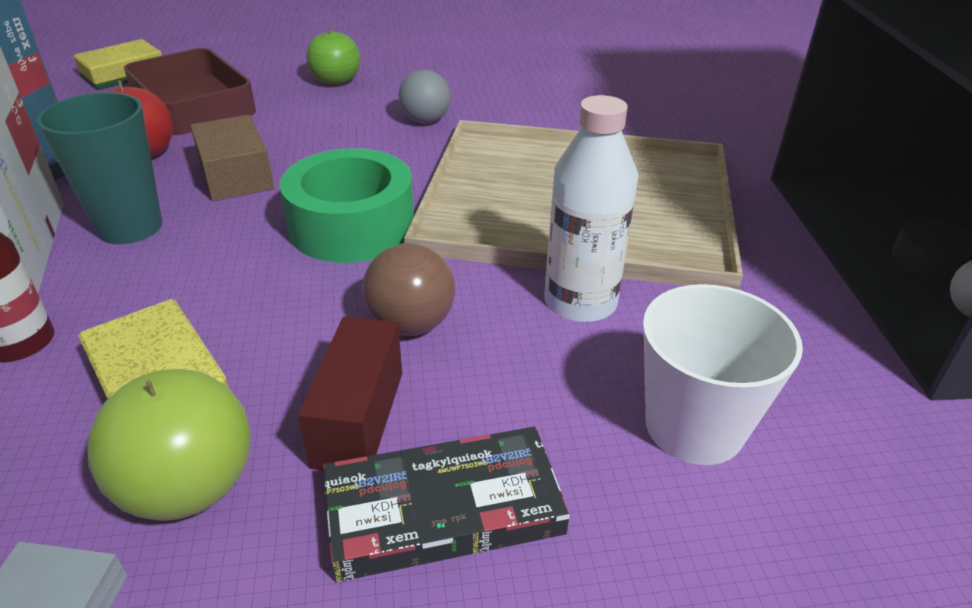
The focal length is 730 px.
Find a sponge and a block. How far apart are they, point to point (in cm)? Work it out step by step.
Sponge: at (112, 62), depth ≈ 87.1 cm
Block: at (351, 392), depth ≈ 43.2 cm
Gap in the image plane ≈ 49.7 cm
Depth gap = 87.1 - 43.2 = 43.9 cm
Distance = √(gap in the image plane² + depth gap²) = √(49.7² + 43.9²) = 66.3 cm
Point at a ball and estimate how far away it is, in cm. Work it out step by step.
Position in the image: (424, 96)
Opposite edges: (424, 70), (424, 123)
Apparent span = 123 - 70 = 53 px
Physical span ≈ 5.5 cm
Depth = focal length × physical span / apparent span = 730 × 5.5 / 53 = 75.8 cm
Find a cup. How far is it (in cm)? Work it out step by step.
Position in the image: (717, 351)
Opposite edges: (652, 439), (751, 294)
Apparent span = √((751 - 652)² + (439 - 294)²) = 176 px
Physical span ≈ 10.8 cm
Depth = focal length × physical span / apparent span = 730 × 10.8 / 176 = 44.8 cm
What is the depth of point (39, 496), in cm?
42.9
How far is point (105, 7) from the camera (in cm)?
110.8
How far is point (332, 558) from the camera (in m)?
0.378
